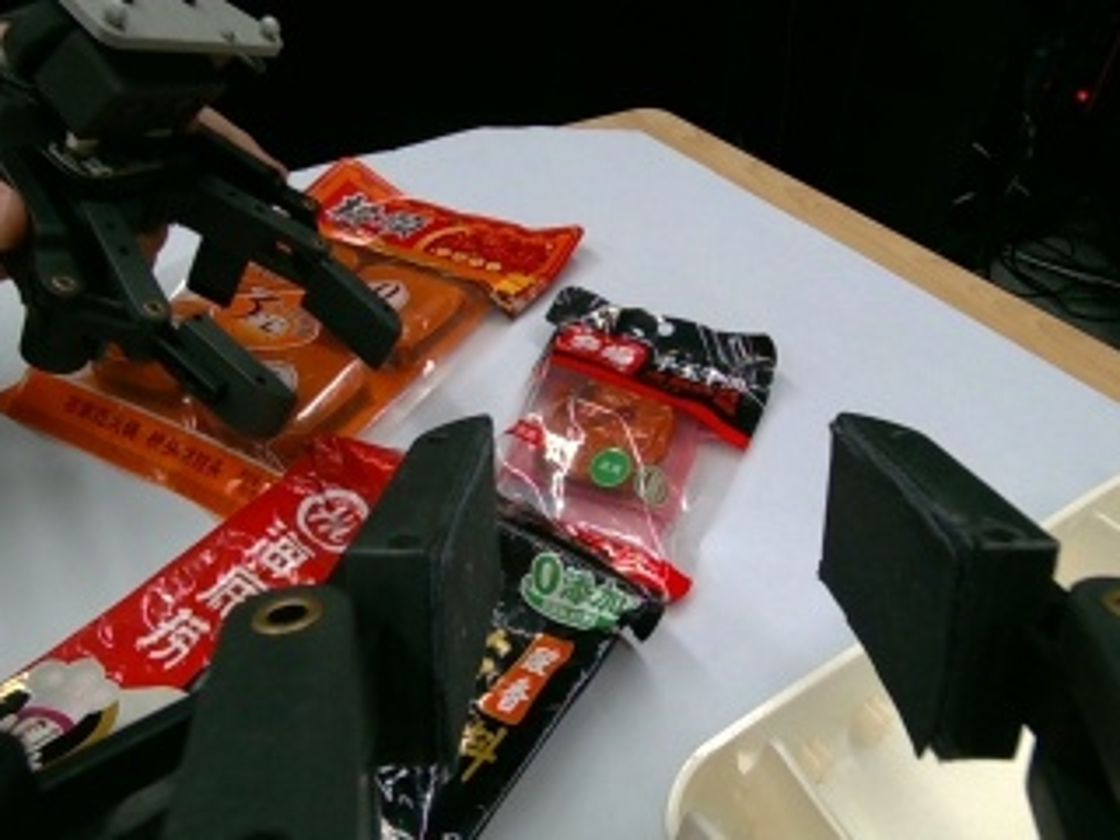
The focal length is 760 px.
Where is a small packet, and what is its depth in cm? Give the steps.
Position in the image: (652, 383)
Edges: (525, 399), (699, 462)
Size in the image = sqrt((699 - 525)^2 + (462 - 399)^2) = 185 px
Physical size ≈ 8.0 cm
Depth = focal length * physical size / size in the image = 760 * 8.0 / 185 = 32.9 cm
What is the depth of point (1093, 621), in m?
0.063
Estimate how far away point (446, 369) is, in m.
0.376
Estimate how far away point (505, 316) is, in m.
0.411
